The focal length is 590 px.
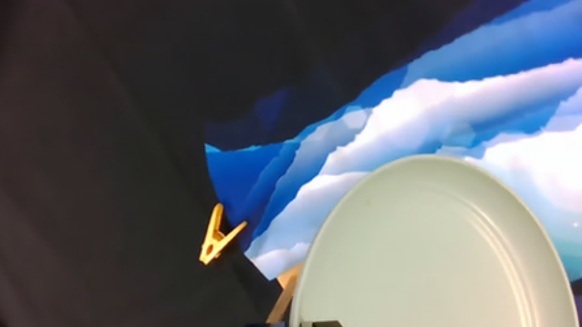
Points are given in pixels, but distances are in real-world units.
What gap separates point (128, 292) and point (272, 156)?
0.681 feet

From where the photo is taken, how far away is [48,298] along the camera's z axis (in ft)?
1.957

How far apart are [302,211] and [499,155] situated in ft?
0.538

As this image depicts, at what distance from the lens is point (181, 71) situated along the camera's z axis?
19.45 inches

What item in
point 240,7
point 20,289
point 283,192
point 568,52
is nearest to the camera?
point 568,52

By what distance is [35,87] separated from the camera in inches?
21.02

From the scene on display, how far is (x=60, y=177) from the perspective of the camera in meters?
0.554

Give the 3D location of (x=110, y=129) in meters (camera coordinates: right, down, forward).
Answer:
(-0.161, -0.030, 0.527)

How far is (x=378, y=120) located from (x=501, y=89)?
9.3cm

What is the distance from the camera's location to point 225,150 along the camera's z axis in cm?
50.3

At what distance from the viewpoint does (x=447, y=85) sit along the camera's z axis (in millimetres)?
440

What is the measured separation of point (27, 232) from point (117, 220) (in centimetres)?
10.2

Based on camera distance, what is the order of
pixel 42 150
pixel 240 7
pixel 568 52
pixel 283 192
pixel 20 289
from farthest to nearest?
pixel 20 289 → pixel 42 150 → pixel 283 192 → pixel 240 7 → pixel 568 52

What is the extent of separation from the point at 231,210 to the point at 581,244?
11.13 inches

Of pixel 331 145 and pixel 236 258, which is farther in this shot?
pixel 236 258

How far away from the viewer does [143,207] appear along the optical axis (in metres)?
0.539

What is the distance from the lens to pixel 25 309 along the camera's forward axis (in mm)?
607

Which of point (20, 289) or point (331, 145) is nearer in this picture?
point (331, 145)

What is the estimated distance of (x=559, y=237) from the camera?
0.446 metres

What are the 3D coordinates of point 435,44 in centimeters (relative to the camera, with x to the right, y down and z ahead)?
(10.6, -8.7, 43.5)

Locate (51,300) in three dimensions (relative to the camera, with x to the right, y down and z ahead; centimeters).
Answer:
(-24.2, 13.8, 59.6)
